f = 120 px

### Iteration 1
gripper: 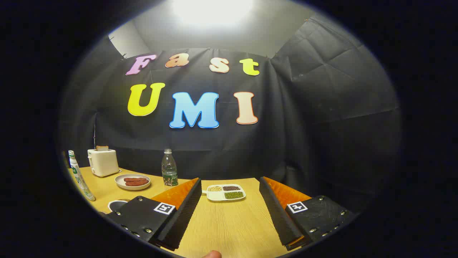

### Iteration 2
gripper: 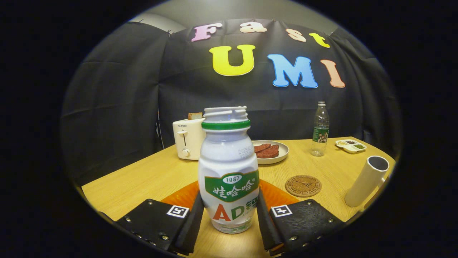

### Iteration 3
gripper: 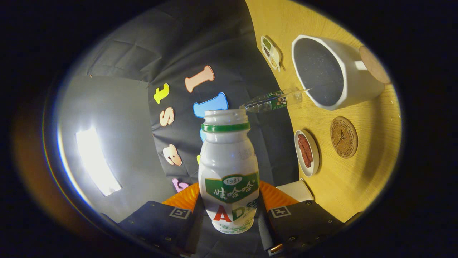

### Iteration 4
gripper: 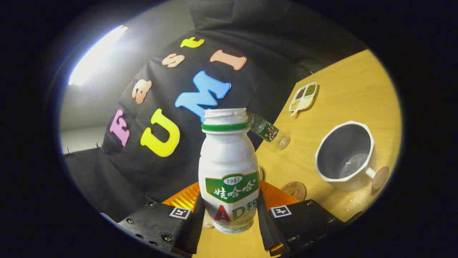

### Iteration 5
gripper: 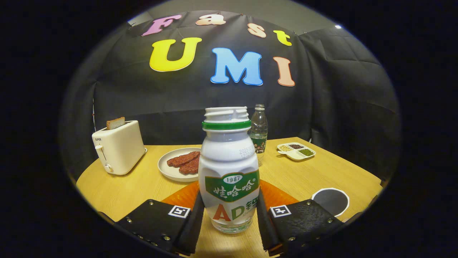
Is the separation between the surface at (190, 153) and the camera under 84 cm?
yes

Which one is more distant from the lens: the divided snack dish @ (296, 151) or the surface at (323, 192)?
the divided snack dish @ (296, 151)

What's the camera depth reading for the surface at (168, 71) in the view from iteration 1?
73.1 cm

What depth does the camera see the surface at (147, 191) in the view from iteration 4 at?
63.4 cm

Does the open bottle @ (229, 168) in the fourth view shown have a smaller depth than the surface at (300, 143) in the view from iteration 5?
yes

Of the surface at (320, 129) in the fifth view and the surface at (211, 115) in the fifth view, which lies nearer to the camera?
the surface at (211, 115) in the fifth view

